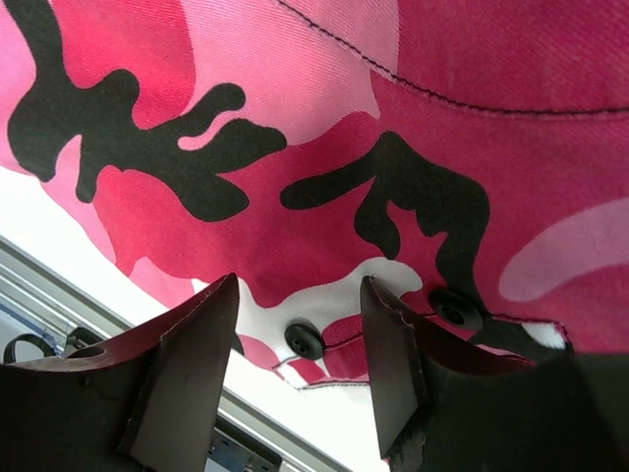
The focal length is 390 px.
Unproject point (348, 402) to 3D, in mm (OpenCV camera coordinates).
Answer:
(20, 95, 227)

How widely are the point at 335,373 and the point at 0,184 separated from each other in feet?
0.681

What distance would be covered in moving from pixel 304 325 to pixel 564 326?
9.3 centimetres

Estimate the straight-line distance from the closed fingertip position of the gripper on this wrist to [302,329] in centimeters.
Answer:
2.2

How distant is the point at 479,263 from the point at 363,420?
0.544 ft

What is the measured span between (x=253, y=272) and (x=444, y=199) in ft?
0.280

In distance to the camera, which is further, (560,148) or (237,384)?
(237,384)

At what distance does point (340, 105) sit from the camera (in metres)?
0.105

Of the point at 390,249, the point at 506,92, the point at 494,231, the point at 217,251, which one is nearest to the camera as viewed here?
the point at 506,92

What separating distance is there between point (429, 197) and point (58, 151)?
0.468 ft

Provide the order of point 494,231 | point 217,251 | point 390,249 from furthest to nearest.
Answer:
1. point 217,251
2. point 390,249
3. point 494,231

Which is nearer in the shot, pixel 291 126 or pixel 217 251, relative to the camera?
pixel 291 126

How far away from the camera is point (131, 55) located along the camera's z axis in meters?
0.121

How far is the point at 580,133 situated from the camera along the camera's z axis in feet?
0.246

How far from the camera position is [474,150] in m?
0.090

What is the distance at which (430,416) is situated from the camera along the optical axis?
63mm

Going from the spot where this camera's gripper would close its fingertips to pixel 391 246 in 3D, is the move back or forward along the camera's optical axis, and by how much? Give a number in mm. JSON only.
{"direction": "back", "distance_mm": 26}

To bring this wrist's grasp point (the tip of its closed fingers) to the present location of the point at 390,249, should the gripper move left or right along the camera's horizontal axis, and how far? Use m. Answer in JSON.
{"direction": "right", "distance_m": 0.031}

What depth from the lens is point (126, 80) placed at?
12.7 centimetres

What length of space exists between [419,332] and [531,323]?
0.144ft

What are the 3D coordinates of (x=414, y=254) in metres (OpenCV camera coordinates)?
(0.031, 0.004, 0.119)

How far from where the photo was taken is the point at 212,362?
0.368ft

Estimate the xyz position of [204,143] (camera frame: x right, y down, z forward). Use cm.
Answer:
(-3.7, -3.3, 12.8)

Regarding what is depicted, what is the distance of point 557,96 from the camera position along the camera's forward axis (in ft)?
0.239

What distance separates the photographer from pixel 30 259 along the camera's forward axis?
0.252m

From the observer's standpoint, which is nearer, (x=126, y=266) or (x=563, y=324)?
(x=563, y=324)

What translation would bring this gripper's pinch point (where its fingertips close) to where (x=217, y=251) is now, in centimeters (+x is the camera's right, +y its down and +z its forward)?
(-3.4, -1.3, 0.9)
